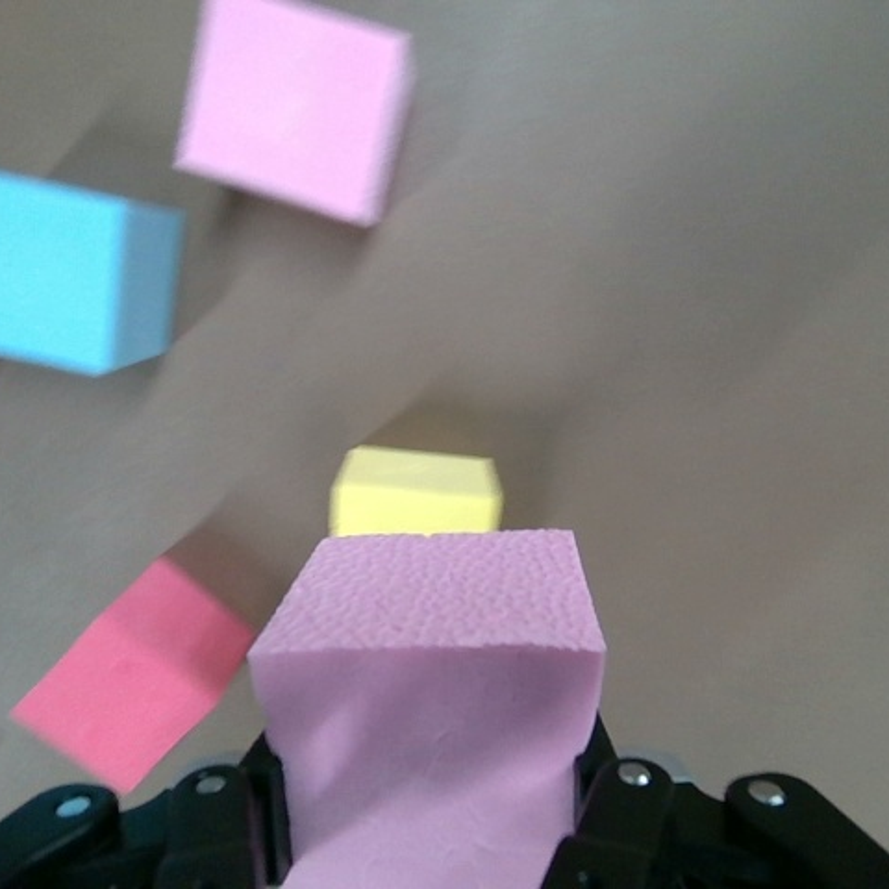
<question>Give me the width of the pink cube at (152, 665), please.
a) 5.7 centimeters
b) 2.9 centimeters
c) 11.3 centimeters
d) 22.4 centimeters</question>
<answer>a</answer>
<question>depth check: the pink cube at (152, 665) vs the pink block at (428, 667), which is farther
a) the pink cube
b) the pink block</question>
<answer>a</answer>
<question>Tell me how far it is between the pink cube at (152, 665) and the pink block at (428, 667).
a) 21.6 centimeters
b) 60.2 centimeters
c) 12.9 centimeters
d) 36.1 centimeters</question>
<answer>a</answer>
